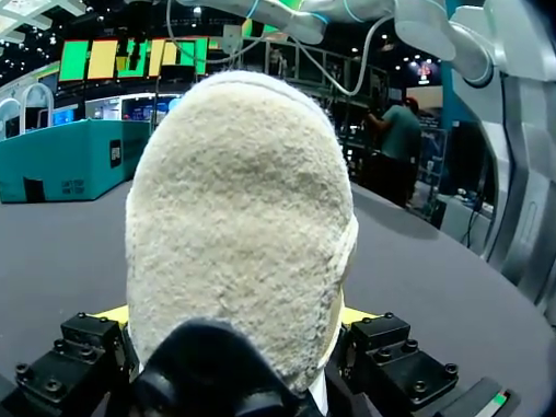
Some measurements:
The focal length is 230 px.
Along the camera's viewing axis, the spot at (331,95) is 2.2 meters out.
In this image, the depth of the spot at (347,80) is roughly 2.2 meters.
From the lens, the spot at (409,68) is about 3.7 meters away.
The spot at (396,138) lies at roughly 2.0 meters from the camera.
Between the spot at (360,308) and the spot at (378,320), the greater distance from the camera belongs to the spot at (360,308).
